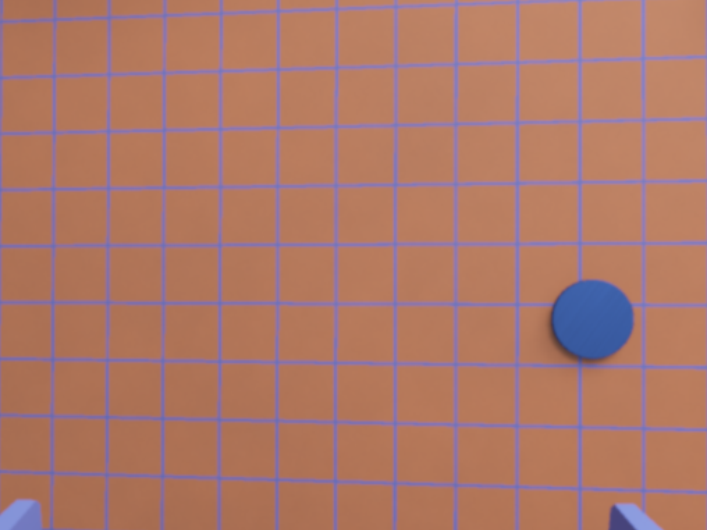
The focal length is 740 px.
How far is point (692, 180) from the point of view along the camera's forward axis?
0.174 metres

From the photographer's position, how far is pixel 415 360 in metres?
0.176

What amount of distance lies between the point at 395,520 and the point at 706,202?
103 mm

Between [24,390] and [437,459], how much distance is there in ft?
0.341

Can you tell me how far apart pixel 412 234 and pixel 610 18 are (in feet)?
0.221

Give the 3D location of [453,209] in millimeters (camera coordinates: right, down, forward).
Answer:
(24, -13, 177)

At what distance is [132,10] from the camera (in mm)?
184

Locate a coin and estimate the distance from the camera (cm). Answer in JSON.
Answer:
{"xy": [592, 319], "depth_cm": 17.2}

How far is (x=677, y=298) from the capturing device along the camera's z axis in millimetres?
173

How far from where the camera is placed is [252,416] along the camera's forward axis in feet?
0.585

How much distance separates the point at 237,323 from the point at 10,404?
0.203 ft

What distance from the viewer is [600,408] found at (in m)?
0.173

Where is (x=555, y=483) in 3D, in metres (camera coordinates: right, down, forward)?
(0.047, 0.051, 0.173)

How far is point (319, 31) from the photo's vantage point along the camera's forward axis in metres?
0.181

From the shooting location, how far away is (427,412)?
17.6 cm
